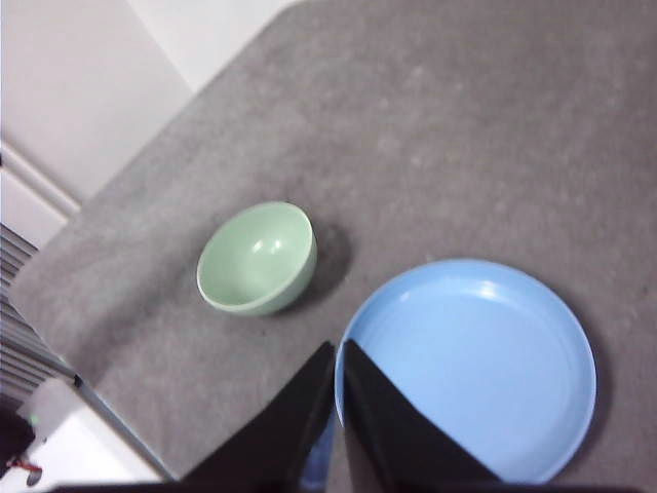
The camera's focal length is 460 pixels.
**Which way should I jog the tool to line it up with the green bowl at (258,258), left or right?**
Left.

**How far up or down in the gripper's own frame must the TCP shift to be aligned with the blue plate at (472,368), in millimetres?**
Down: 160 millimetres.

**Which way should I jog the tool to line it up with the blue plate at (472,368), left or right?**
Right.

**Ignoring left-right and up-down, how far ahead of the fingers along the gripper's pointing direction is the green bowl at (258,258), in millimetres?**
Approximately 402 millimetres.

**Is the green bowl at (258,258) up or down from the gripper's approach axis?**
Down.

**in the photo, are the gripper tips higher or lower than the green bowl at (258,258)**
Lower.

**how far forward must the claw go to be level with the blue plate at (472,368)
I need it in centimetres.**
Approximately 21.4 centimetres.

